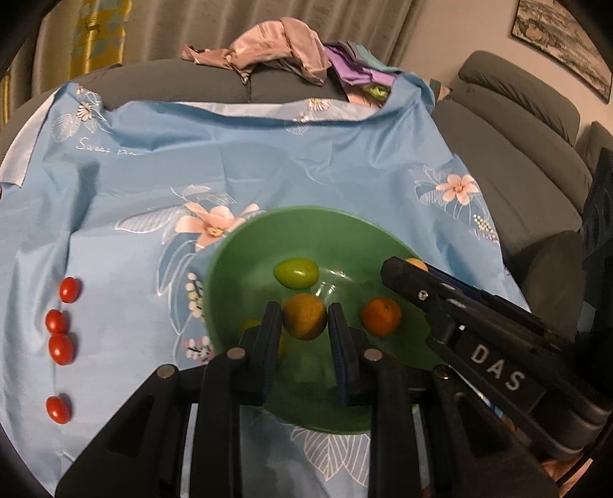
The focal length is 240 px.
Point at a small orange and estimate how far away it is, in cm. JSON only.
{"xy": [382, 315], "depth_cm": 21.7}
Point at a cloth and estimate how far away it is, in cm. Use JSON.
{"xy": [288, 54], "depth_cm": 40.3}
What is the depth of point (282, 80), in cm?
47.1
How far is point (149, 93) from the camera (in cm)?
33.1
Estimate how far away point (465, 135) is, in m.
0.55
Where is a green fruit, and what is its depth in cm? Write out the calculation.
Pixel: (297, 274)
Edges: (275, 276), (319, 271)
Apparent size = sqrt((319 - 275)**2 + (276 - 271)**2) = 44 px
Real size ~ 4.6 cm
Depth = focal length * real size / apparent size = 240 * 4.6 / 44 = 25.1 cm
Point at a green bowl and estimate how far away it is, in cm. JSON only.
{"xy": [349, 249], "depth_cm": 26.2}
